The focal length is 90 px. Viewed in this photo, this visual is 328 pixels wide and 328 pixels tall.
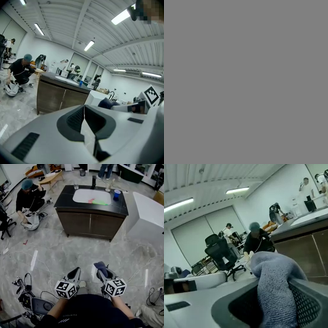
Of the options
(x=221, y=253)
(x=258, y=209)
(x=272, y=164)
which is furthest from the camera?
(x=258, y=209)

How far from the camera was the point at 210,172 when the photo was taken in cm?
215.6

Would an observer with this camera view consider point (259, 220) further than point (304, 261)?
Yes

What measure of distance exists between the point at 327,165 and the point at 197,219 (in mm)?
6163

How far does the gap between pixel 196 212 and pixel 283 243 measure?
183.18 inches

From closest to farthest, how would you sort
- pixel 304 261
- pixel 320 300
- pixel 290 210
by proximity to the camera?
pixel 320 300 → pixel 304 261 → pixel 290 210

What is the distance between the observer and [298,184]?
2772mm

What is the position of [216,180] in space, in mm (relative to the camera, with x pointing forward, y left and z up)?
(2676, 1148, 2157)

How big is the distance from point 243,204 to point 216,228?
220.8 cm

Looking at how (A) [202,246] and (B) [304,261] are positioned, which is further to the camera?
(A) [202,246]

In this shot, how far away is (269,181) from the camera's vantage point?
3.669m

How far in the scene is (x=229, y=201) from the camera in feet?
16.102

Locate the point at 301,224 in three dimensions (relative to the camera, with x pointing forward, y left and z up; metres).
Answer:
(0.548, -0.397, 0.157)

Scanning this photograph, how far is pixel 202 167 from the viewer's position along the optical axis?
1843mm

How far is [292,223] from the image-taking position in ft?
2.536

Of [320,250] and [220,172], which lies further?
[220,172]

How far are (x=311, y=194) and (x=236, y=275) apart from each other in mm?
3953

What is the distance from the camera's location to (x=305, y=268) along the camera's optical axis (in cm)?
70.1

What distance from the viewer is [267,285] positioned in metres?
0.082

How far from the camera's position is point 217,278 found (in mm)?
190

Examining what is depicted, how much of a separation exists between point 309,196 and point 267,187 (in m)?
4.101

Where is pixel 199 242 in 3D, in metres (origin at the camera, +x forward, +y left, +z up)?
(4.278, 2.211, 0.129)

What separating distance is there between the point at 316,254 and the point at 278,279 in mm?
699
